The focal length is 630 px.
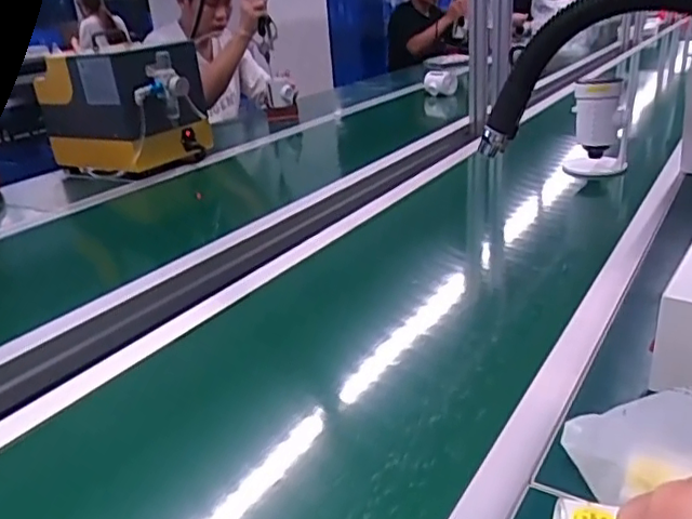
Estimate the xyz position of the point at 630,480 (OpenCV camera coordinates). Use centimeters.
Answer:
(20.6, 16.0, 45.7)

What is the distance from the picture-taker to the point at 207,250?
43.71 inches

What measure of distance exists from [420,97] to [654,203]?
1.314m

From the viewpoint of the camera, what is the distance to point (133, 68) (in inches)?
53.71

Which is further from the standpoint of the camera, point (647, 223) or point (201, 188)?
point (201, 188)

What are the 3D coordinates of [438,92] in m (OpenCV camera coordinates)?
(0.325, -0.588, 2.224)

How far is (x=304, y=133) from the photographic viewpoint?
2028 mm

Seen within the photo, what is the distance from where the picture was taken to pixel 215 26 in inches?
80.60

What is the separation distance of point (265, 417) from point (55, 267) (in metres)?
0.730

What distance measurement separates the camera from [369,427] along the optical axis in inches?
22.86

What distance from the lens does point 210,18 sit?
200.2 cm

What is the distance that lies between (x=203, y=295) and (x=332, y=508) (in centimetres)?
66.3

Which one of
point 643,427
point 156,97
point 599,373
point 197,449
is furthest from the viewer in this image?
point 197,449

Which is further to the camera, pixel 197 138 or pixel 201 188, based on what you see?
pixel 201 188

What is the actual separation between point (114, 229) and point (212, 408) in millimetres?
585

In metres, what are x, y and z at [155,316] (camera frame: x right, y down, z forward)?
(-0.304, 0.090, 1.006)

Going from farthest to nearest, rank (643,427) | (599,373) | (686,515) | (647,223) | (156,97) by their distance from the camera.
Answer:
(156,97), (647,223), (599,373), (643,427), (686,515)

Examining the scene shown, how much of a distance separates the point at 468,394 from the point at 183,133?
110.3 cm

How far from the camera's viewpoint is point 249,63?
227.7 centimetres

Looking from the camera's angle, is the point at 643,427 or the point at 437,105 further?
the point at 437,105

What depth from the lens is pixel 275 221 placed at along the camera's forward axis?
4.038ft

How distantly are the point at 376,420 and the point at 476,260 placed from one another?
1.710 m

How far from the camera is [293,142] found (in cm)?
203.7
